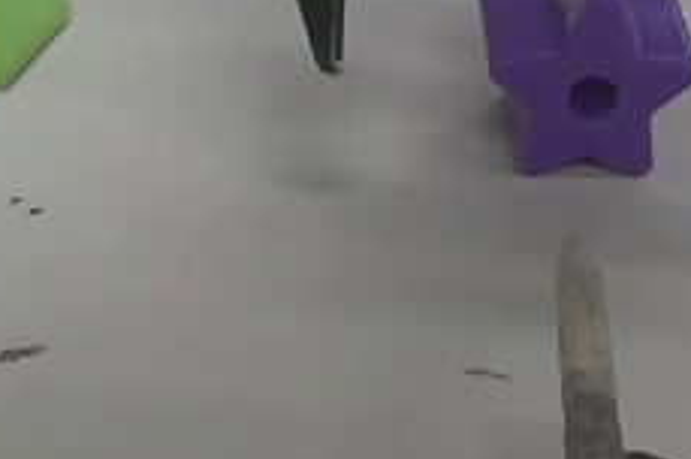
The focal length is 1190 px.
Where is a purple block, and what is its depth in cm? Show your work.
Pixel: (586, 49)
Edge pixels: (492, 83), (685, 23)
Size in the image = √((685 - 492)² + (83 - 23)²) = 202 px
Actual size ≈ 3.2 cm
Depth = focal length · actual size / size in the image = 1190 · 3.2 / 202 = 18.9 cm
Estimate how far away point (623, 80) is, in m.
0.180
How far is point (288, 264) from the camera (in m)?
0.174
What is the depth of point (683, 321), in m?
0.167
